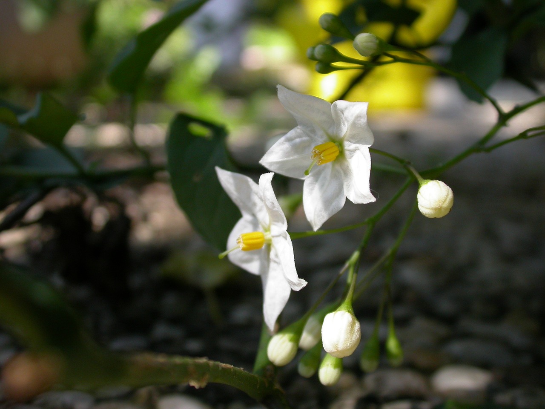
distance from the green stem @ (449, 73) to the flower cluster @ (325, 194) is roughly 1.3 inches
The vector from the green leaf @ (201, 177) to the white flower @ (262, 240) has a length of 1.0 inches.
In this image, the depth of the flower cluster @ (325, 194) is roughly 4.3 inches.
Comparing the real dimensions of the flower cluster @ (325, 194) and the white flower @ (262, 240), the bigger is the flower cluster.
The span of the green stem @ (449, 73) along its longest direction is 0.8 inches.
